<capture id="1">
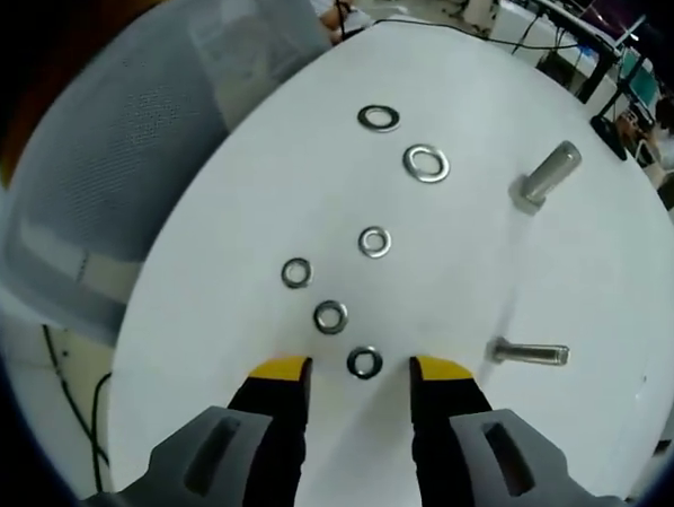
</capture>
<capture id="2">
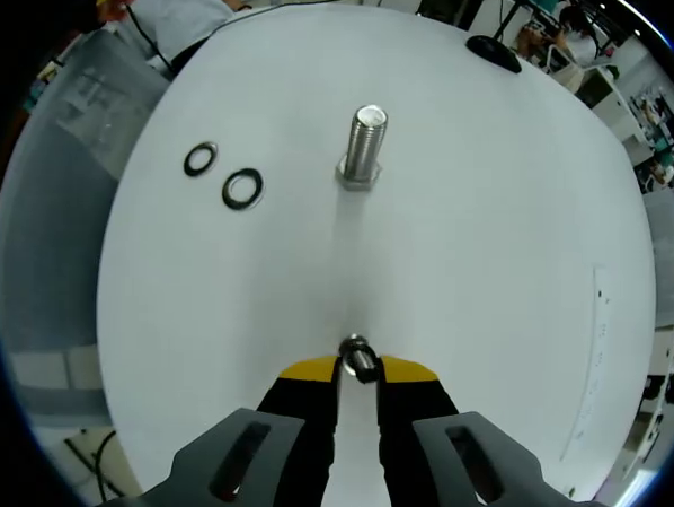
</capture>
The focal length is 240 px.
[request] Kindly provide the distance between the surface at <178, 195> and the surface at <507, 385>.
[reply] ~32.3 centimeters
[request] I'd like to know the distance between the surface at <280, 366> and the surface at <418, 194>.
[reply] It's about 15.9 centimeters.
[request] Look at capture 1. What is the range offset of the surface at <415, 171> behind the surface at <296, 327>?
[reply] Around 2.5 centimeters, I think.
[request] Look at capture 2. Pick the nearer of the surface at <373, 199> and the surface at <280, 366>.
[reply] That would be the surface at <280, 366>.
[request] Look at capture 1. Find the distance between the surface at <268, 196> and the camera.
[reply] It's roughly 15.7 centimeters from the lens.
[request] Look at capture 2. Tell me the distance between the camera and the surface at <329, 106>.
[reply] The depth is 18.6 centimeters.
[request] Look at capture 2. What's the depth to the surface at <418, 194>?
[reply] Around 17.1 centimeters.
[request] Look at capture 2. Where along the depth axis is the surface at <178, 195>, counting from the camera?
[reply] Its depth is about 16.6 centimeters.
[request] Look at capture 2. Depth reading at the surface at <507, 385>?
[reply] That's 14.3 centimeters.
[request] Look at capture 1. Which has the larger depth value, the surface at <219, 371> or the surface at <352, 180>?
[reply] That's the surface at <352, 180>.
